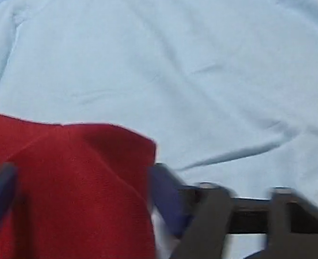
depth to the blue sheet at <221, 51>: 12 inches
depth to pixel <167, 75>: 11 inches
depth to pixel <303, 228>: 3 inches
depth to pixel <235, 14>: 15 inches
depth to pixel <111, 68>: 12 inches
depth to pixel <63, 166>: 5 inches
